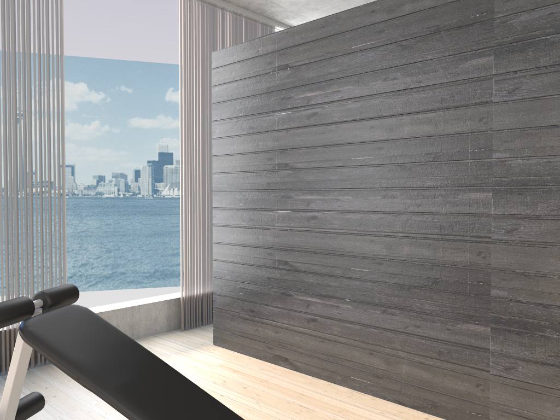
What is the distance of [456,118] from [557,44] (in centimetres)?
50

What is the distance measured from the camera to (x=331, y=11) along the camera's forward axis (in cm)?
439

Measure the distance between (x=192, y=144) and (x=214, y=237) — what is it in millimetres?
905

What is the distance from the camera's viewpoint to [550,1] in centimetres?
203

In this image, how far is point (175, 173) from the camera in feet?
105

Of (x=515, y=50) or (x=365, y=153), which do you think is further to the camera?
(x=365, y=153)

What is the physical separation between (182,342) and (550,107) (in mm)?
2841

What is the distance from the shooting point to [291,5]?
4247mm

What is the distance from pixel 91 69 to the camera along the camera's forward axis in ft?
99.7

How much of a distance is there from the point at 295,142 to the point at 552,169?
1444mm

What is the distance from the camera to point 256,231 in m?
3.25

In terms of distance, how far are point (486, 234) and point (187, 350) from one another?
7.24 feet

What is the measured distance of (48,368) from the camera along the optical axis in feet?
10.1

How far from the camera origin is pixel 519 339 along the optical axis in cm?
214

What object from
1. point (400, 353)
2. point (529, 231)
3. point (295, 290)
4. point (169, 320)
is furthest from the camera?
point (169, 320)

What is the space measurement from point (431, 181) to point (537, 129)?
1.71 ft

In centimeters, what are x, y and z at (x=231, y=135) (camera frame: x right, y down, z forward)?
(-34, -52, 340)

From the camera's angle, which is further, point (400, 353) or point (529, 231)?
point (400, 353)

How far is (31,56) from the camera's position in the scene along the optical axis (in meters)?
29.4

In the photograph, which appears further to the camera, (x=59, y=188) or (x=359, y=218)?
(x=59, y=188)

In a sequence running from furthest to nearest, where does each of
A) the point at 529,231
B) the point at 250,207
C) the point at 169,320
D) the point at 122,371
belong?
the point at 169,320 → the point at 250,207 → the point at 529,231 → the point at 122,371

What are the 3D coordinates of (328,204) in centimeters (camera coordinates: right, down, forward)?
(29, -3, 283)

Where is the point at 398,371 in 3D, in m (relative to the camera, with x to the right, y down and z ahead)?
(0.62, 0.85, 2.55)
